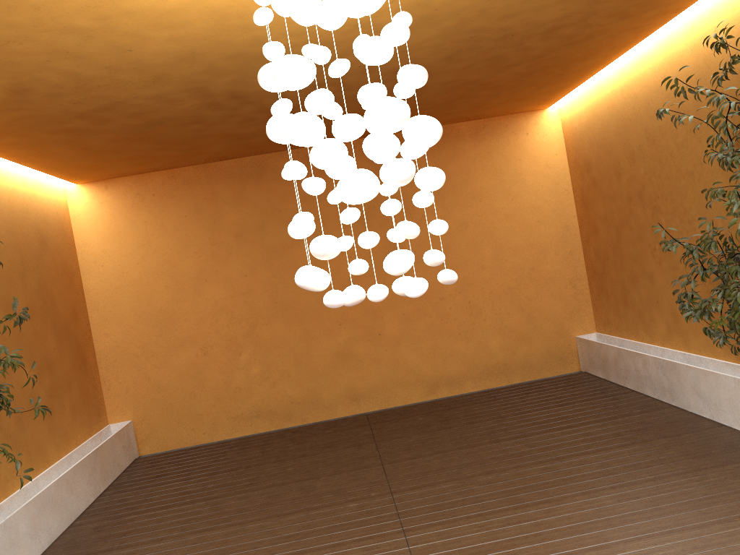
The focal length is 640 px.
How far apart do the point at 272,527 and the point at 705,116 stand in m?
4.23

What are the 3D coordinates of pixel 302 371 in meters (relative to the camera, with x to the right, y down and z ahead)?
(-0.74, 1.03, 7.06)

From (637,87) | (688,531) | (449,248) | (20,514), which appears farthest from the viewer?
(449,248)

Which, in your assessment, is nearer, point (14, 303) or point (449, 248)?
point (14, 303)

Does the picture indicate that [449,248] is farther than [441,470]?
Yes

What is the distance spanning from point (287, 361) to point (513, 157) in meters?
3.40

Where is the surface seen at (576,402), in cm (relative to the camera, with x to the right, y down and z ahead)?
(192, 117, 598)

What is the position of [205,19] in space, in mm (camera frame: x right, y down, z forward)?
(-838, -1317, 3267)

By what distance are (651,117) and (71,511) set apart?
18.8 ft

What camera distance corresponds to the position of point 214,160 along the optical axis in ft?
22.6

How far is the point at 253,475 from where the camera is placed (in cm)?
549

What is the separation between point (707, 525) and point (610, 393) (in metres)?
2.88

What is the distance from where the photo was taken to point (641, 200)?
5.81 meters

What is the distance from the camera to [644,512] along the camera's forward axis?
3534 mm

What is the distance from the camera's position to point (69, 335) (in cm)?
630

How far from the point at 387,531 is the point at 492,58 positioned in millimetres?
3459

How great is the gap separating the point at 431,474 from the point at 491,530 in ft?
3.66

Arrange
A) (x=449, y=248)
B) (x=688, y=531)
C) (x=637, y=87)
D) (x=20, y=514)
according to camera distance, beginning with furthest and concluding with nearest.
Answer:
(x=449, y=248) → (x=637, y=87) → (x=20, y=514) → (x=688, y=531)

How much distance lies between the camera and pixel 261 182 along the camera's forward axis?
7010mm

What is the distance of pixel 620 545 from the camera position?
3.22 metres

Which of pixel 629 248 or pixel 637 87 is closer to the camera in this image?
pixel 637 87

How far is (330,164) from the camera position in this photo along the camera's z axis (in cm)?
235

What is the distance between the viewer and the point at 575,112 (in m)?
6.84
